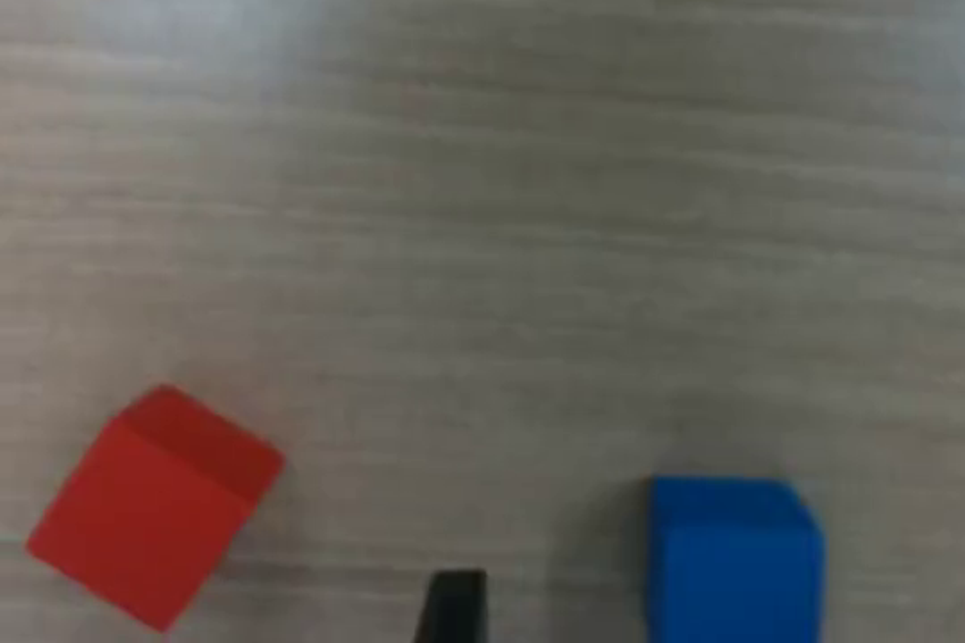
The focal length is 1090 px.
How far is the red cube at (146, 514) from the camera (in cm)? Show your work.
Actual size ≈ 3.4 cm
Endpoints: (94, 593), (214, 413)
Size in the image = √((214 - 94)² + (593 - 413)²) = 216 px
Distance from the camera = focal length · actual size / size in the image = 1090 · 3.4 / 216 = 17.2 cm
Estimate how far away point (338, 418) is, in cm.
19.4
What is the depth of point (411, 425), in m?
0.194
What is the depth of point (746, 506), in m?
0.183
